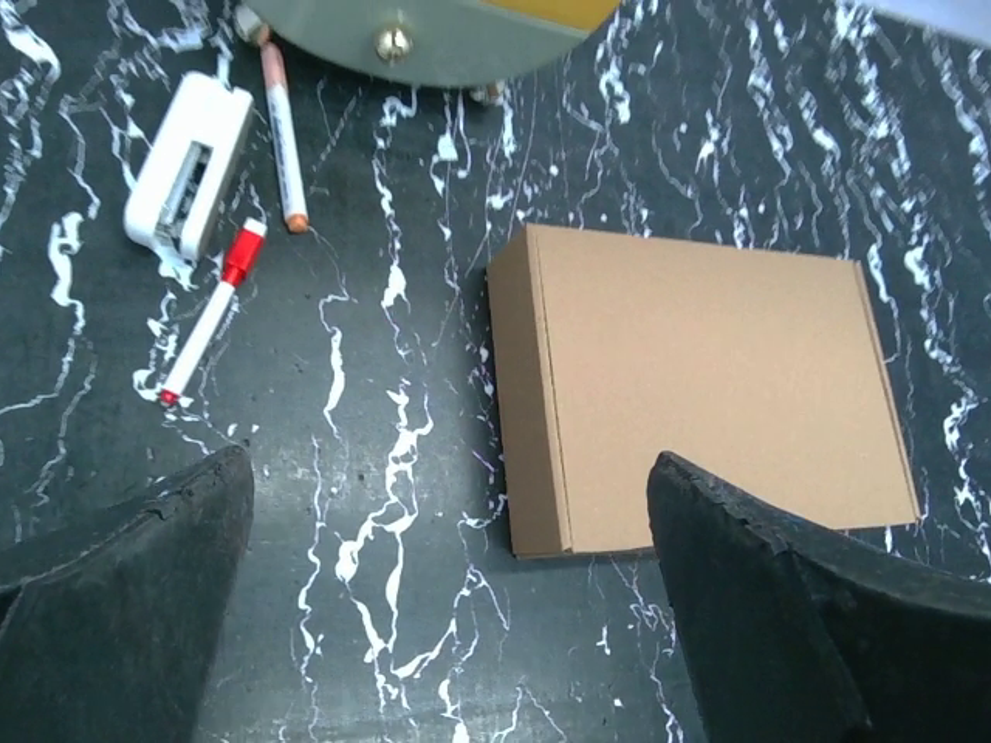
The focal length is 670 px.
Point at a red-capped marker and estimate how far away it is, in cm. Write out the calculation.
Pixel: (240, 259)
Edges: (167, 404), (258, 221)
Size in pixels = sqrt((258 - 167)^2 + (404 - 221)^2) = 204 px
Actual size: about 11.2 cm
Distance = focal length * actual size / size in pixels = 670 * 11.2 / 204 = 36.8 cm
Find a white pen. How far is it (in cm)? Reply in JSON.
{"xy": [271, 61], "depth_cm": 40.7}
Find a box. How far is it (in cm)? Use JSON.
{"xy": [691, 349], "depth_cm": 39.2}
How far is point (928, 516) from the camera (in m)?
0.511
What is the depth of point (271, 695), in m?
0.325
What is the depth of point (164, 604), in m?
0.104
